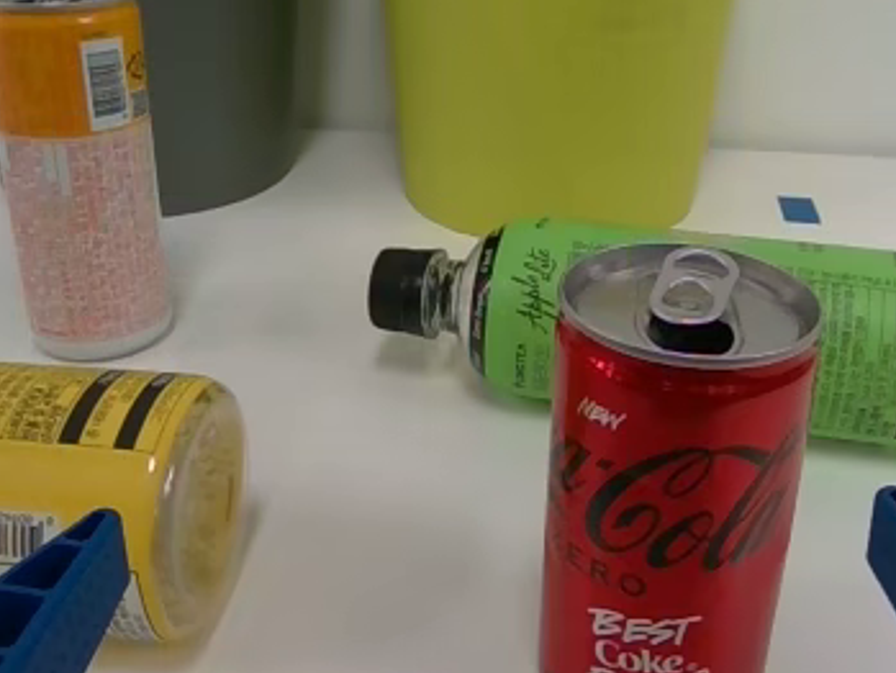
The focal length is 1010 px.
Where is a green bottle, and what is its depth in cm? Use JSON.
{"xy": [894, 345], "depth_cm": 30.6}
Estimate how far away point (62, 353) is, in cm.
37.3
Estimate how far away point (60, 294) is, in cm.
36.1
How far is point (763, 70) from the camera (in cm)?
62.0
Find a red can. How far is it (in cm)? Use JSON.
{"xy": [681, 414], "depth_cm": 18.4}
